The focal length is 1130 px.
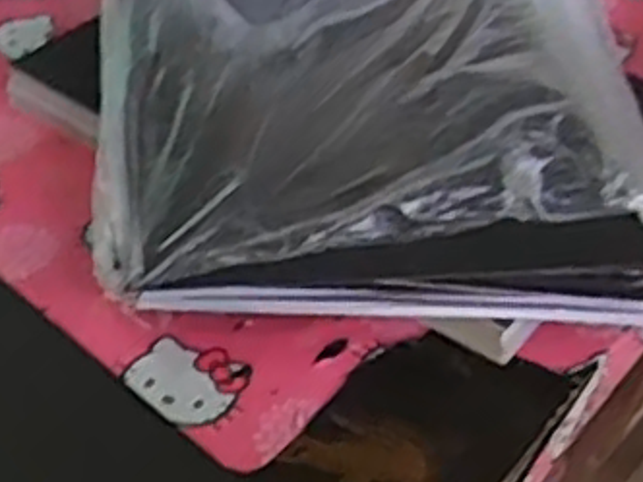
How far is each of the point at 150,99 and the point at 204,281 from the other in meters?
0.190

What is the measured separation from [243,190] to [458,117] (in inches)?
7.12

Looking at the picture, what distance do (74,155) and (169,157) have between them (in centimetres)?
14.3

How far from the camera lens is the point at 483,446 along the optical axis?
29.69 inches

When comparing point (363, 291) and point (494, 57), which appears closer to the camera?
point (363, 291)

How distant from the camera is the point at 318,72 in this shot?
1000 mm

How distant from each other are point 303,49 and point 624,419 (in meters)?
0.945

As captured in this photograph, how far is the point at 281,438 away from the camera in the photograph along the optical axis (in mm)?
759

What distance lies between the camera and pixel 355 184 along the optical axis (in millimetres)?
883

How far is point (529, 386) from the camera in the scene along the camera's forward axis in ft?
2.715

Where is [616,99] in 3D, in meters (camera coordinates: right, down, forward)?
(0.251, -0.120, 0.968)

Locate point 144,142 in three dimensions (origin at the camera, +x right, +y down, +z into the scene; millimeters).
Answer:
(-137, -76, 872)

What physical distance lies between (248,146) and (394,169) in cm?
11.5

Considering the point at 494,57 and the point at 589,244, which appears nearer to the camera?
the point at 589,244

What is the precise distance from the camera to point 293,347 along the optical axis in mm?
828

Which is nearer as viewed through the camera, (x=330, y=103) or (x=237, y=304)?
(x=237, y=304)

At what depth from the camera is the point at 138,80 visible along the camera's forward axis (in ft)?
3.009

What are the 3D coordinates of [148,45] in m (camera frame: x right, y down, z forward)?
(-0.148, -0.166, 0.960)

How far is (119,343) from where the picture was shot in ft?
2.660

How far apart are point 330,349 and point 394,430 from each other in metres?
0.088

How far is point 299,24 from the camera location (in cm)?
102.5
